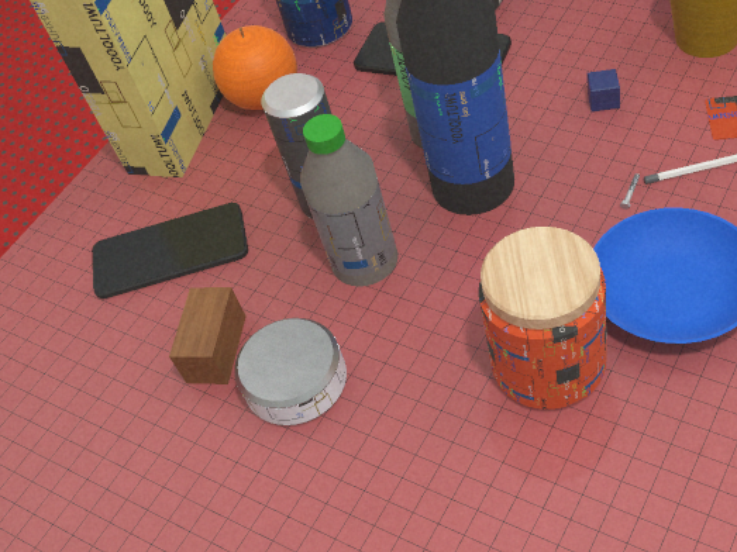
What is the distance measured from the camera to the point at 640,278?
2.567 ft

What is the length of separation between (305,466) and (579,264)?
0.853ft

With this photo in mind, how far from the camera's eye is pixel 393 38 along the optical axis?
0.84 meters

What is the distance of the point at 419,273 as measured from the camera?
2.746 feet

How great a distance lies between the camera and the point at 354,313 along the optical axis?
0.82 meters

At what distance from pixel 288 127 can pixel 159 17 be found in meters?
0.20

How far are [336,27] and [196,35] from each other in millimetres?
153

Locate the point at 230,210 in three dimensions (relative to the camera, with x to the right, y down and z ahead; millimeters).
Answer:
(-129, -61, 919)

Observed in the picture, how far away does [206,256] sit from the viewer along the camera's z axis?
88.8 cm

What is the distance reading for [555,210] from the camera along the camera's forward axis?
2.791 ft

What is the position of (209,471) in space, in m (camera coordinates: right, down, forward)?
(-0.123, 0.152, 0.756)

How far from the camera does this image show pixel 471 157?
81.2 centimetres

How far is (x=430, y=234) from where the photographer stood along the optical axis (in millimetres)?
862

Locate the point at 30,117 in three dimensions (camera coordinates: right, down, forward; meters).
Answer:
(-0.736, -0.344, 2.176)

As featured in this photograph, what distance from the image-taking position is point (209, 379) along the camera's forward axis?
0.80 metres
